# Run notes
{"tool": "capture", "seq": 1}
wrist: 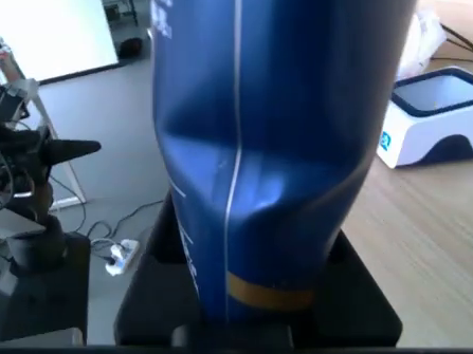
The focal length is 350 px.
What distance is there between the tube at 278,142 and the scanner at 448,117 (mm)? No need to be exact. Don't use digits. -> Three hundred fifty-four millimetres.
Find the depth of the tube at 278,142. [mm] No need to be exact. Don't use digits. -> Forty-nine millimetres.
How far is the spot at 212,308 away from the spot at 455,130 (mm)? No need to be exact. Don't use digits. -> Three hundred sixty-four millimetres.
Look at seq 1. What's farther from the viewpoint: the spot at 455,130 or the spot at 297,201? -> The spot at 455,130.
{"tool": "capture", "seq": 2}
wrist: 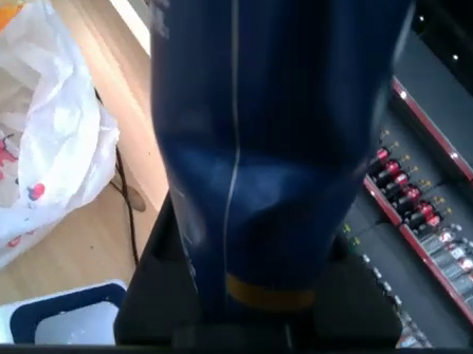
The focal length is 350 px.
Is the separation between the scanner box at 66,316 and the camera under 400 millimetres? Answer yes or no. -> Yes.
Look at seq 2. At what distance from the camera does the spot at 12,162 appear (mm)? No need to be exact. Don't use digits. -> Three hundred forty-three millimetres.
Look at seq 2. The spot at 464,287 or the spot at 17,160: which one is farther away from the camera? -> The spot at 464,287.
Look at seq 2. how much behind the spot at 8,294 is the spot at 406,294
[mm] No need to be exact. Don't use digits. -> One thousand four hundred nine millimetres.
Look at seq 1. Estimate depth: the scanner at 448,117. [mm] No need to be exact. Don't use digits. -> Three hundred forty-one millimetres.
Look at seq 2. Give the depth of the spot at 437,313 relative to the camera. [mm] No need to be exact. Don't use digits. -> One thousand six hundred thirty millimetres.
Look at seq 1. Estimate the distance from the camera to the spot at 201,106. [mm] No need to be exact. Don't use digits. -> Forty-nine millimetres.
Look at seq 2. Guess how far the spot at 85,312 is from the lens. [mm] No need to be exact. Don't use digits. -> Two hundred twenty-eight millimetres.
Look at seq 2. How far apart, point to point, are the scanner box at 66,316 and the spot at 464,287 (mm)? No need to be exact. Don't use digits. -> One thousand seven hundred sixty-nine millimetres.
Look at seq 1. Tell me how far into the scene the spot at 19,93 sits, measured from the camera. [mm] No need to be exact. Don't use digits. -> Three hundred ninety-two millimetres.
